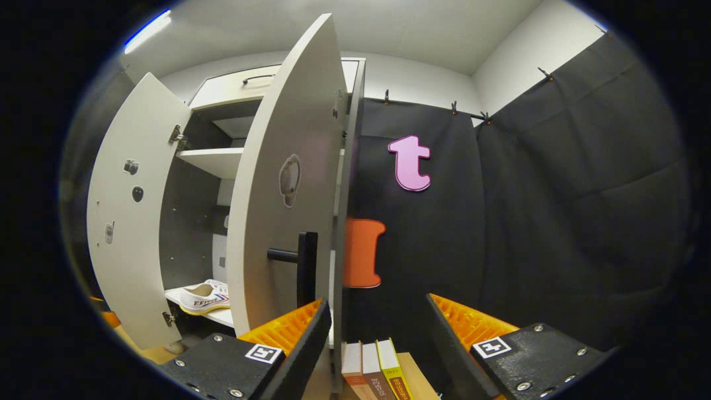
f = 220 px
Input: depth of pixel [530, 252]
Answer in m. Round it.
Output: 0.53 m.
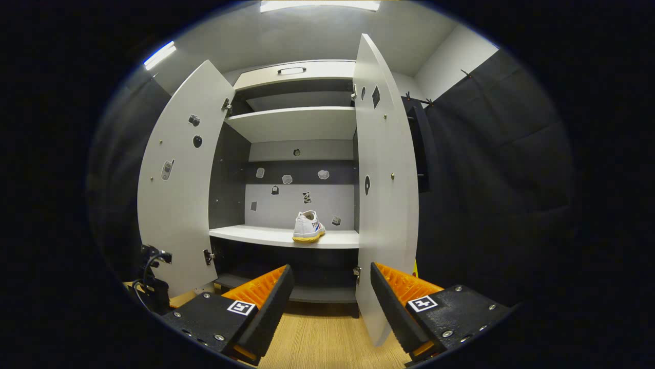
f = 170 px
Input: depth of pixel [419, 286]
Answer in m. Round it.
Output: 0.08 m.
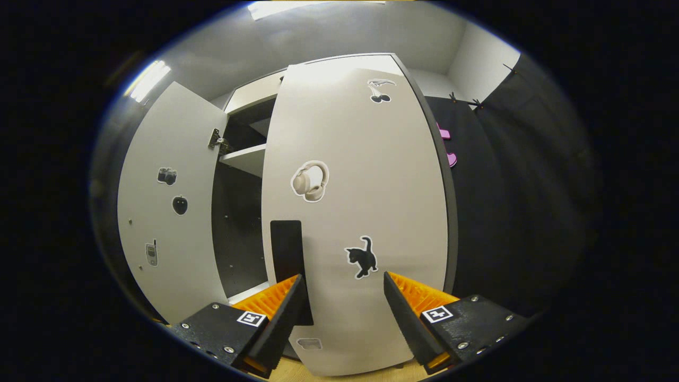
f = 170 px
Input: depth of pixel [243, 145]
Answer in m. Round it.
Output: 0.45 m.
